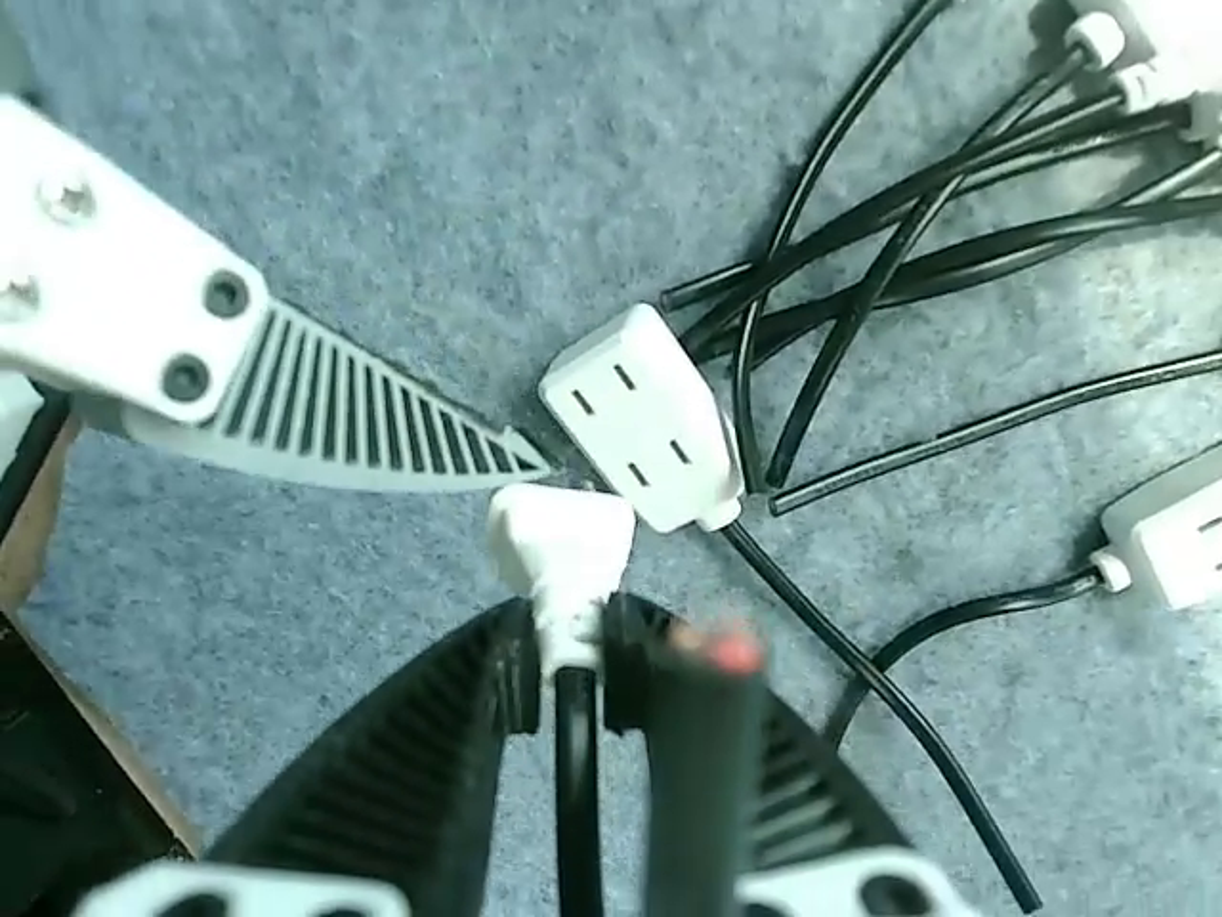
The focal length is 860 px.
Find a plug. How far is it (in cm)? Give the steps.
Pixel: (625, 390)
Endpoints: (587, 337), (719, 529)
Span in the image = sqrt((719 - 587)^2 + (529 - 337)^2) = 233 px
True span ≈ 5.6 cm
Depth = focal length * true span / span in the image = 860 * 5.6 / 233 = 20.7 cm
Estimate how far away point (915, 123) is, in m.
0.205
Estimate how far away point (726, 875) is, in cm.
7.8
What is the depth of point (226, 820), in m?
0.234
